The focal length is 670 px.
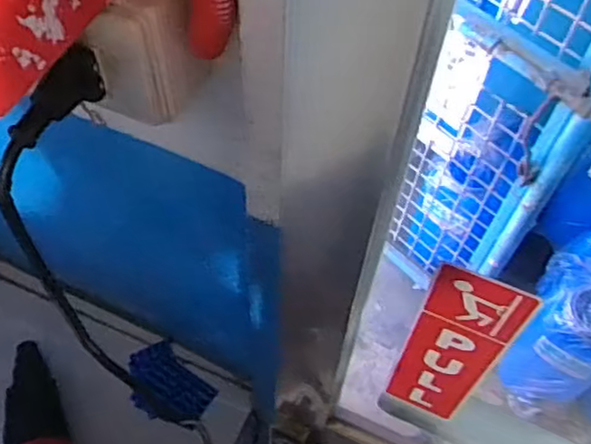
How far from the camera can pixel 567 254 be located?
55.98 inches

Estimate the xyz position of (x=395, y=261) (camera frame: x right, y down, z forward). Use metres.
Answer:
(0.255, 0.101, 1.741)

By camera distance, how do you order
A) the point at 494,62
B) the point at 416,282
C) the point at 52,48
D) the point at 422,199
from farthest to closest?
the point at 416,282
the point at 422,199
the point at 494,62
the point at 52,48

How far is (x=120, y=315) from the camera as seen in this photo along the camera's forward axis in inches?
31.28

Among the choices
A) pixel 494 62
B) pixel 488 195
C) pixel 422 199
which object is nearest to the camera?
pixel 494 62

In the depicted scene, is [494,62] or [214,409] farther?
[494,62]

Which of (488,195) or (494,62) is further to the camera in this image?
(488,195)

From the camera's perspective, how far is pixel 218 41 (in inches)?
11.77

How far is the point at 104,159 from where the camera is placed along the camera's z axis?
0.503 m

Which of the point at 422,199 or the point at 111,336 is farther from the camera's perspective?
the point at 422,199

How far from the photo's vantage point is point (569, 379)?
1.452 meters

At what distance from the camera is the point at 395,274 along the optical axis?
175.0cm

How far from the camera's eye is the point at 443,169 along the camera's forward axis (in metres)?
1.431

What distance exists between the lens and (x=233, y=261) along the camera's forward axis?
537 mm

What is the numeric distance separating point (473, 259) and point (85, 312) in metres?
0.950

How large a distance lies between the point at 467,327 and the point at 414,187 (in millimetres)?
1207

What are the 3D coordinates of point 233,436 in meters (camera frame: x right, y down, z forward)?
(-0.068, 0.232, 0.729)

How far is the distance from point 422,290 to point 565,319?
1.363ft

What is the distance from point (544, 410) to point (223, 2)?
1523mm

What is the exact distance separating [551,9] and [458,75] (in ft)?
0.859

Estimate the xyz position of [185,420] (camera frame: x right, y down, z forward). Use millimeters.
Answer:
(-120, 217, 732)

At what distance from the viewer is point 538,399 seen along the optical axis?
1557 mm

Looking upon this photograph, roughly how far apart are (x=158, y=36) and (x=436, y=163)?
1.194 meters
